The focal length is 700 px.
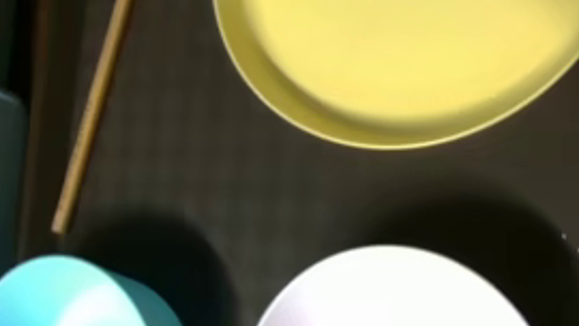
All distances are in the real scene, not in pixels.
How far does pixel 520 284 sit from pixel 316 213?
0.311ft

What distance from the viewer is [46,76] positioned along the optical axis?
1.316 feet

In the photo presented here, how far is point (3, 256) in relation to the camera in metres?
0.390

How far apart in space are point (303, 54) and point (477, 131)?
95mm

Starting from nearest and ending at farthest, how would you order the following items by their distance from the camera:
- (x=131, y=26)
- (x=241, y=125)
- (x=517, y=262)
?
(x=517, y=262) < (x=241, y=125) < (x=131, y=26)

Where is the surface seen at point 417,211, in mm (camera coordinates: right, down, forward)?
(55, 21, 297)

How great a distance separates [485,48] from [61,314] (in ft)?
0.805

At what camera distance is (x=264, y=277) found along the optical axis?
324 millimetres

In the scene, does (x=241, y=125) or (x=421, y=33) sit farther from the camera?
(x=241, y=125)

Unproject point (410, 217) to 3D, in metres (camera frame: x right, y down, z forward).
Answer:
(0.052, 0.024, 0.297)

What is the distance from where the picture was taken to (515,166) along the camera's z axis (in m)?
0.282

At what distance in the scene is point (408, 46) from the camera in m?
0.309

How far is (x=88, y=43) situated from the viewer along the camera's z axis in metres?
0.392

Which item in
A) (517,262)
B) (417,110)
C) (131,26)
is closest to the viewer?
(517,262)

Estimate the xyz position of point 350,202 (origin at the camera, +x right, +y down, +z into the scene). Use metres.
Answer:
(0.028, 0.018, 0.311)

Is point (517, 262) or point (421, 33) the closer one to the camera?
point (517, 262)

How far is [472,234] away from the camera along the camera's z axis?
0.934 ft

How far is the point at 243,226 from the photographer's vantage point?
33.3cm

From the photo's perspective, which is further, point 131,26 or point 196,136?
point 131,26

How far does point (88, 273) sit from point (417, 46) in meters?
0.180

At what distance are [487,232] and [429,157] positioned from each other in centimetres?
4.1

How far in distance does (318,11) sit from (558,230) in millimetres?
147

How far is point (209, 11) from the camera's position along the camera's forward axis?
14.17 inches
